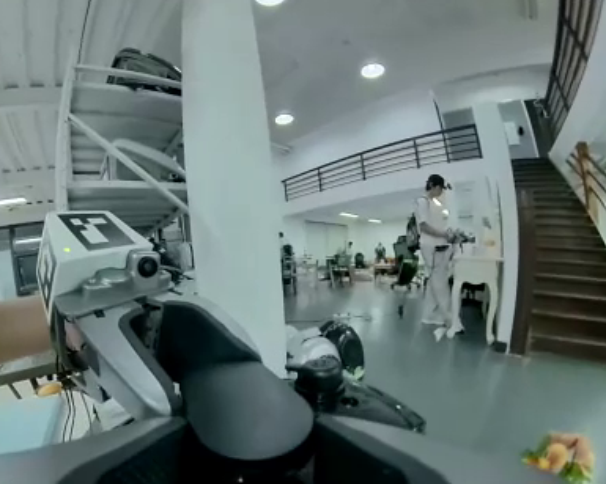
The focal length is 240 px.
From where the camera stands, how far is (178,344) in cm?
15.8

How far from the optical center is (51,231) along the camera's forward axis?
11.7 cm

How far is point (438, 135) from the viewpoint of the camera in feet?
18.862

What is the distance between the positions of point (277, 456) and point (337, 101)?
7.692 meters

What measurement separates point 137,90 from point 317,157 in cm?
706.1

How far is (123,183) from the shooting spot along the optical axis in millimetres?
718

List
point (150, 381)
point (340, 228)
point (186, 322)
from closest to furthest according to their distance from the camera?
point (150, 381), point (186, 322), point (340, 228)

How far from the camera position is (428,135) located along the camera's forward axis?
5795 millimetres

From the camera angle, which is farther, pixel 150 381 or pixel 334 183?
pixel 334 183

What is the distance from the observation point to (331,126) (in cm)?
718.3

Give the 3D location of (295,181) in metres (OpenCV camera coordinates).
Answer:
(-0.221, -1.940, 7.757)

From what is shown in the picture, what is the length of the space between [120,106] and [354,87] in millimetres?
6573

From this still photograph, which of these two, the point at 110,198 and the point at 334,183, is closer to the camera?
the point at 110,198

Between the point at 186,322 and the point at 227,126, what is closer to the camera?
the point at 186,322

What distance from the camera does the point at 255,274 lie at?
80.1 centimetres

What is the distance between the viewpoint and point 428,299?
273.5 cm

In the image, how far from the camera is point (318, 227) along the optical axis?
7.452 metres

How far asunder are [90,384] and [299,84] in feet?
23.475

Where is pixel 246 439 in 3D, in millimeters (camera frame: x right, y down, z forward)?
(-20, 78, 72)

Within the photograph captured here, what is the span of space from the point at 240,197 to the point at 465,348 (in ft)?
7.432

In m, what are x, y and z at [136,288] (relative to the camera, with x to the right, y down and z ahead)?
(-0.130, 0.032, 0.154)

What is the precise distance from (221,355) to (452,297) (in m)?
2.531

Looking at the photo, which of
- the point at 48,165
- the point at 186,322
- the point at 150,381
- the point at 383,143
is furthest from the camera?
the point at 383,143
